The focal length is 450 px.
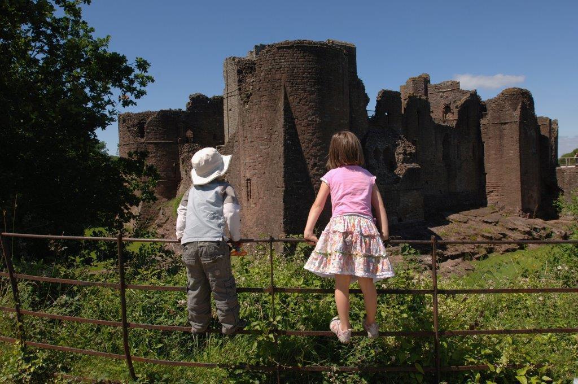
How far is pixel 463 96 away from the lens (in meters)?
29.8

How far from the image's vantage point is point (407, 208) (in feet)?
71.8

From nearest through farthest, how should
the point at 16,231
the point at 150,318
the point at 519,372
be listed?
the point at 519,372 → the point at 150,318 → the point at 16,231

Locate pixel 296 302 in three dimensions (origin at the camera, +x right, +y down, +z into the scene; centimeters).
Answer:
(7, 112, 456)

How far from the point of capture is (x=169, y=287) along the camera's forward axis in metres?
4.02

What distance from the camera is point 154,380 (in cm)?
406

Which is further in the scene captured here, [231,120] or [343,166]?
[231,120]

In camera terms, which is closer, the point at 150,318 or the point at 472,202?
the point at 150,318

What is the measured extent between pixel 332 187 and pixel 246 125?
11986mm

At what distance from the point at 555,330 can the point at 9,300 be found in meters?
5.51

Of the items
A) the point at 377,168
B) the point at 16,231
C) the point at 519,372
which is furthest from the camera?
the point at 377,168

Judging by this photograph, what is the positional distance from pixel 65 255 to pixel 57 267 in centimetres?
386

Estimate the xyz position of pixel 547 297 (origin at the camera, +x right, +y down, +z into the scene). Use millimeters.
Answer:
(2980, 1219, 5219)

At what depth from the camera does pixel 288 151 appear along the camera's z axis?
1441cm

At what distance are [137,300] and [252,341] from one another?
1.48 metres

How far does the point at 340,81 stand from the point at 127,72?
22.0 ft

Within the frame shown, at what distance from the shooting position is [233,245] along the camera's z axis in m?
3.89

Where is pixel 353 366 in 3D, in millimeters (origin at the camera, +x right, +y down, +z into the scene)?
(569, 1546, 4023)

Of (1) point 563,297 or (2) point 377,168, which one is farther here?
(2) point 377,168

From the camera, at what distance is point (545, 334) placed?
4.46m

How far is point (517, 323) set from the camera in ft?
15.8

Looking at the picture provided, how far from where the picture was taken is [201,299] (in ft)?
13.0

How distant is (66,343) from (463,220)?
75.4 feet
